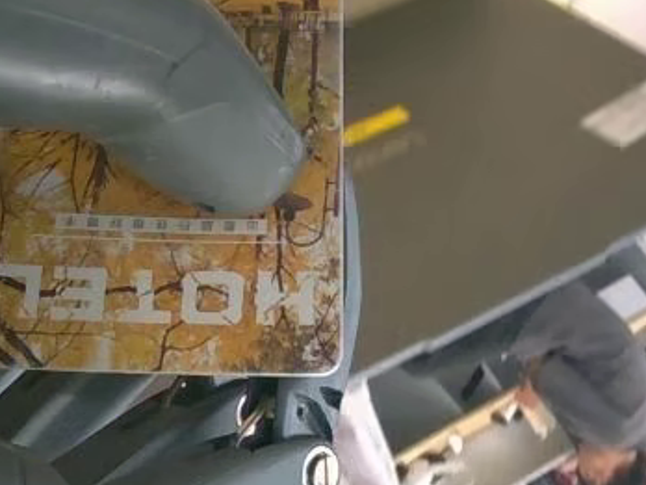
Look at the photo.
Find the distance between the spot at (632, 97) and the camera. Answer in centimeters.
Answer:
41.5 cm
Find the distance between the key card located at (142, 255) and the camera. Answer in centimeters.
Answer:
12.0 cm
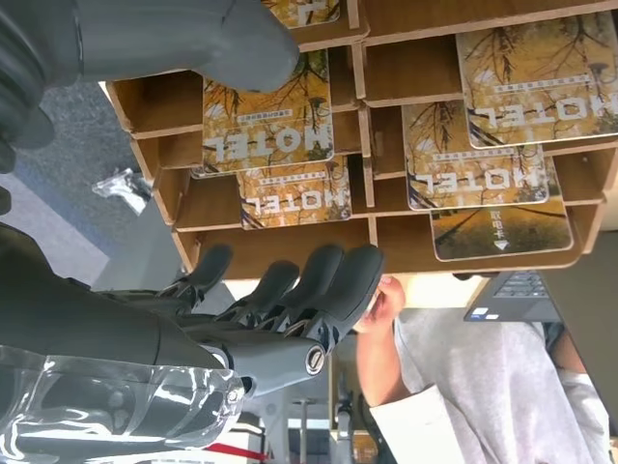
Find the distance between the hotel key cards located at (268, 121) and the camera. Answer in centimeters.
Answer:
16.0 cm
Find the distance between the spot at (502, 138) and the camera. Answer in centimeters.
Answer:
14.6 cm
